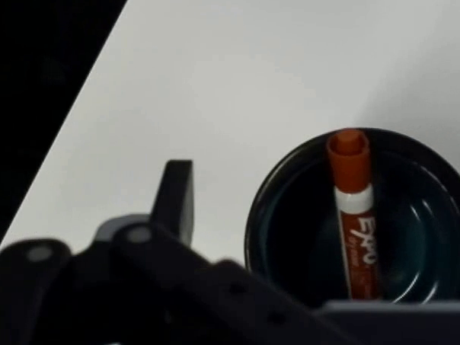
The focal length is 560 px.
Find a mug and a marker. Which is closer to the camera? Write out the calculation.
Mug: at (445, 263), depth: about 26.1 cm
Marker: at (347, 145), depth: about 23.2 cm
Comparison: 23.2 < 26.1
Answer: marker
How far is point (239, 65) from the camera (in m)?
0.36
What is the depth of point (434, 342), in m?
0.09
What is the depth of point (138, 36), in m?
0.38
